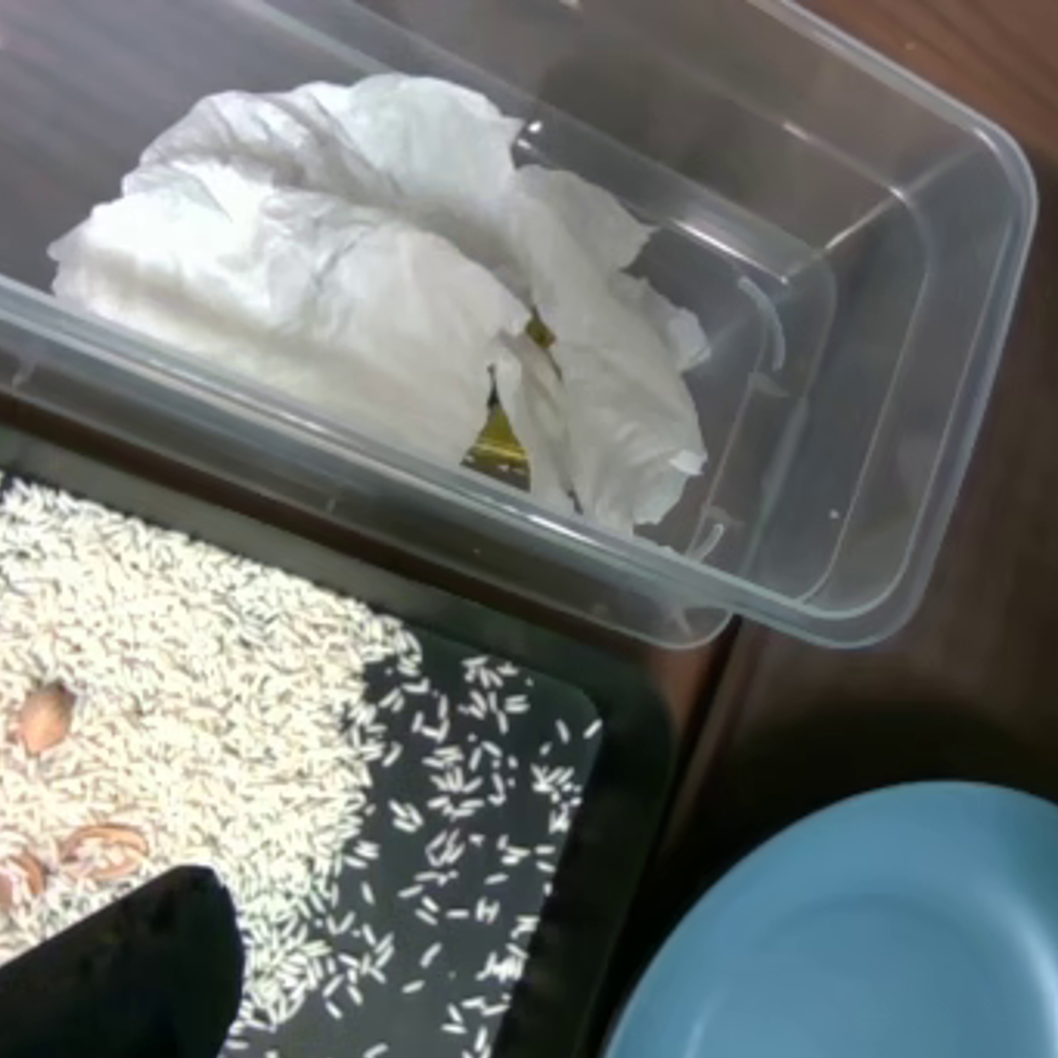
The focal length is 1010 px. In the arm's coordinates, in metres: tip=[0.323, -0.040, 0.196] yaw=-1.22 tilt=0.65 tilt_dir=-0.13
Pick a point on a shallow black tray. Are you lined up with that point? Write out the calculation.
Shallow black tray: at (594, 746)
Where the gripper would land if lowered straight down: (426, 750)
Gap right in the picture ≈ 0.049 m
Gap up in the picture ≈ 0.000 m
Picture right, in the arm's axes = (cos(yaw), sin(yaw)) = (cos(-1.22), sin(-1.22)) = (0.344, -0.939)
Picture up, in the arm's axes = (-sin(yaw), cos(yaw)) = (0.939, 0.344)
Move = gap right * picture right + gap up * picture up = 0.049 * (0.344, -0.939) + 0.000 * (0.939, 0.344) = (0.017, -0.046) m
New position = tip + move = (0.323, -0.040) + (0.017, -0.046) = (0.340, -0.086) m
Length of the move = sqrt(0.017^2 + (-0.046)^2) = 0.049 m
Lined up (within 0.02 m)? 0.049 >= 0.02, so no
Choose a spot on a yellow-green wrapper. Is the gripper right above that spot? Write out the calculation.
Yellow-green wrapper: at (504, 435)
Where the gripper would land if lowered straight down: (426, 750)
Gap right in the picture ≈ 0.011 m
Gap up in the picture ≈ 0.080 m
Picture right, in the arm's axes = (cos(yaw), sin(yaw)) = (cos(-1.22), sin(-1.22)) = (0.344, -0.939)
Picture up, in the arm's axes = (-sin(yaw), cos(yaw)) = (0.939, 0.344)
Move = gap right * picture right + gap up * picture up = 0.011 * (0.344, -0.939) + 0.080 * (0.939, 0.344) = (0.079, 0.017) m
New position = tip + move = (0.323, -0.040) + (0.079, 0.017) = (0.402, -0.023) m
Length of the move = sqrt(0.079^2 + 0.017^2) = 0.081 m
Lined up (within 0.02 m)? 0.081 >= 0.02, so no
